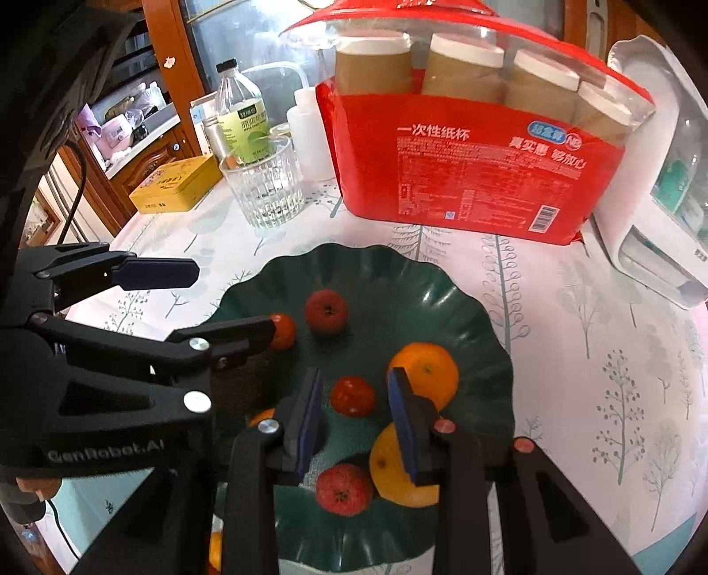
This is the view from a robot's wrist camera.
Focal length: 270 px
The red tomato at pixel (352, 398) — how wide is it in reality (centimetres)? Looks like 2.8 cm.
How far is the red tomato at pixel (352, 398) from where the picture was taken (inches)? Estimated at 6.1 in.
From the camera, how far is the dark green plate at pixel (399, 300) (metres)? Approximately 0.209 m.
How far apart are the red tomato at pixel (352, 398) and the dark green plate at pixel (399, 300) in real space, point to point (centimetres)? approx 8.8 cm
